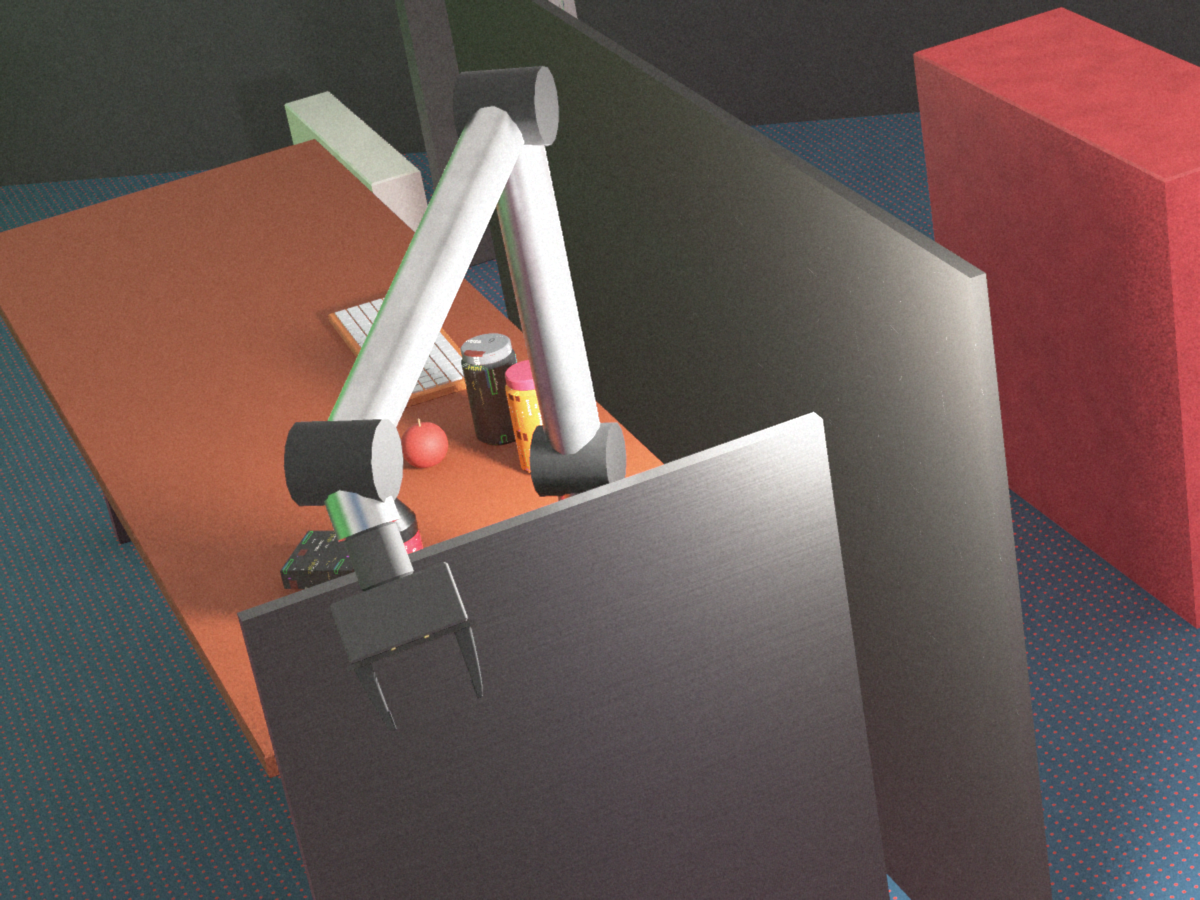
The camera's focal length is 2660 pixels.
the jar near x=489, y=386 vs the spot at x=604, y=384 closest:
The jar near x=489, y=386.
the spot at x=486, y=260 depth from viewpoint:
6.30 metres.
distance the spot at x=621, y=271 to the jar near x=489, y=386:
0.83 metres.
